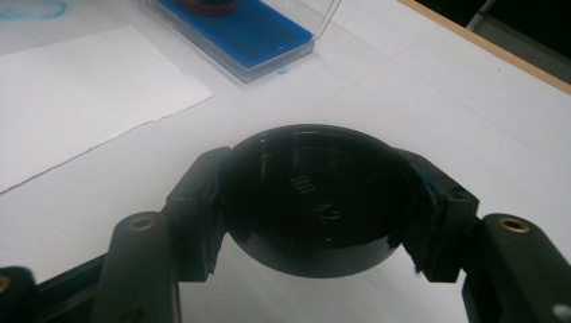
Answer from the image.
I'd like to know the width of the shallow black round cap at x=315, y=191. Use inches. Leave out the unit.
2.2
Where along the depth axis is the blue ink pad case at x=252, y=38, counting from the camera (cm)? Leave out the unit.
24.5
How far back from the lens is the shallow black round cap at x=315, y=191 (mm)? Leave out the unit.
104
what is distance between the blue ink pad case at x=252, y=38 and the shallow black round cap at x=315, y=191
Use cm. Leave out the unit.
18.5
